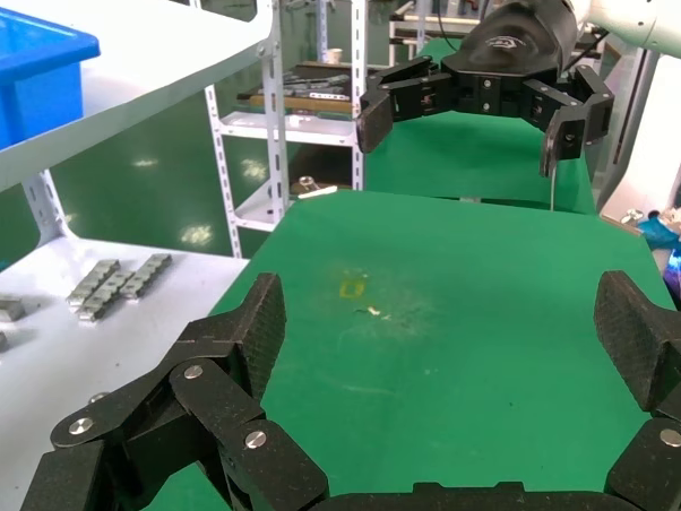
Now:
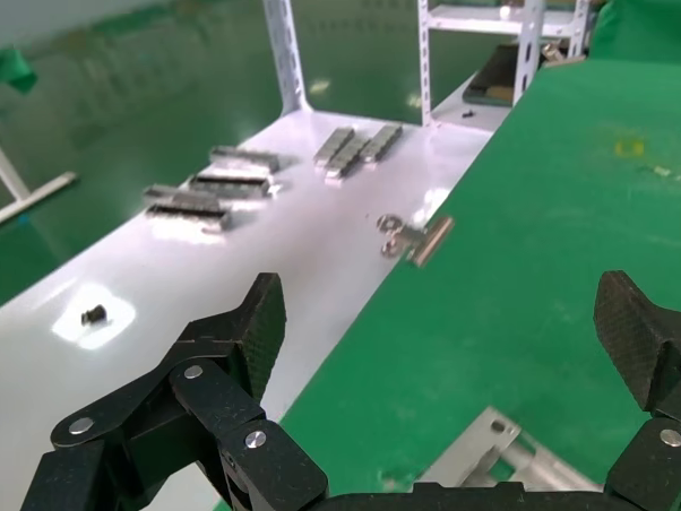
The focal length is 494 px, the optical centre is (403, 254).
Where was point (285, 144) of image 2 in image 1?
[37, 282]
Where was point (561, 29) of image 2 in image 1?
[344, 140]
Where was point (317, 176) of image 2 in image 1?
[70, 320]
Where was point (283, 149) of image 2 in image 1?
[32, 290]
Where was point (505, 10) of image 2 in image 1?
[294, 119]
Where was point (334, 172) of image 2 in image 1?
[87, 315]
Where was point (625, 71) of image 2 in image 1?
[366, 204]
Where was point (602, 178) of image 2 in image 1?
[321, 324]
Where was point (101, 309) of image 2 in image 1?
out of view
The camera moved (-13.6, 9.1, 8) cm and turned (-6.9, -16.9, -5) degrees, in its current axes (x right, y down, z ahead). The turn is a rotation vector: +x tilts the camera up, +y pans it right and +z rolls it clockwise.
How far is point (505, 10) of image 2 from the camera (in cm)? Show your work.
Same point in image 1: (294, 119)
Lens distortion: small
Corrected for the turn = (294, 119) rotated by (6.9, 16.9, 5) degrees = (455, 52)
Disparity in x = 455 − 505 = -50 px
Pixels from centre = 455 − 403 = 52 px
Depth = (focal length × move right − pixels from centre × move ahead) ÷ disparity = (494 × (-13.6) − 52 × 8) ÷ (-50) = (-6718.4 − 416) ÷ (-50) = -7134.4 ÷ (-50) = 142.7 cm
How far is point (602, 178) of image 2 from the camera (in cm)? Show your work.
Same point in image 1: (321, 324)
Lens distortion: small
Corrected for the turn = (321, 324) rotated by (6.9, 16.9, 5) degrees = (465, 263)
Disparity in x = 465 − 602 = -137 px
Pixels from centre = 465 − 403 = 62 px
Depth = (focal length × move right − pixels from centre × move ahead) ÷ disparity = (494 × (-13.6) − 62 × 8) ÷ (-137) = (-6718.4 − 496) ÷ (-137) = -7214.4 ÷ (-137) = 52.7 cm
